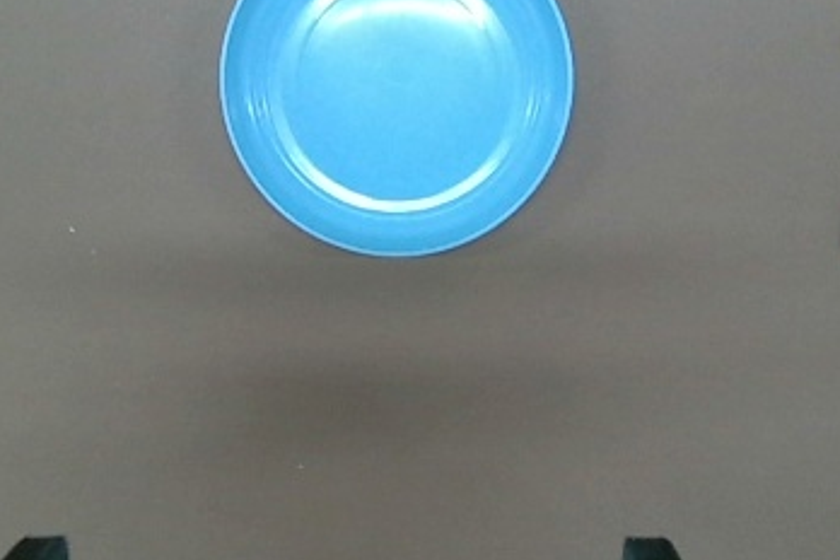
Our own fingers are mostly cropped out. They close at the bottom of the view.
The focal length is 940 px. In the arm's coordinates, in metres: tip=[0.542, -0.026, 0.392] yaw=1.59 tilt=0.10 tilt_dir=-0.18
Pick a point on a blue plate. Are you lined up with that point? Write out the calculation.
Blue plate: pixel (397, 78)
Where the gripper would land: (403, 186)
Error right in the image ≈ -0.003 m
Error up in the image ≈ 0.062 m
Image right, in the arm's axes = (cos(yaw), sin(yaw)) = (cos(1.59), sin(1.59)) = (-0.019, 1.000)
Image up, in the arm's axes = (-sin(yaw), cos(yaw)) = (-1.000, -0.019)
Move = error right × image right + error up × image up = -0.003 × (-0.019, 1.000) + 0.062 × (-1.000, -0.019) = (-0.062, -0.004) m
Target = tip + move = (0.542, -0.026) + (-0.062, -0.004) = (0.480, -0.030) m
Distance to move = √((-0.062)² + (-0.004)²) = 0.062 m
Lined up (within 0.02 m)? 0.062 ≥ 0.02, so no
